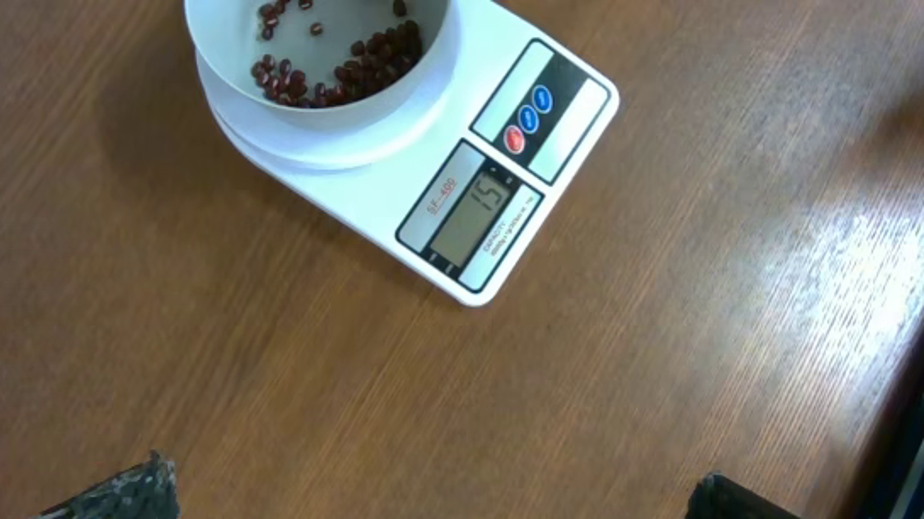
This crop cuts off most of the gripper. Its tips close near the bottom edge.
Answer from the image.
**Question:** To center the gripper on the white bowl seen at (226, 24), go left or right?
**Answer:** Left.

**Question:** Distance and direction, both horizontal and vertical, from the gripper's aim to the scale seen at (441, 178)?
**Answer:** 0.1 cm right, then 0.3 cm up.

**Question:** How far ahead of the fingertips is the scale, measured along the gripper's pointing direction?
**Answer:** 22.7 cm.

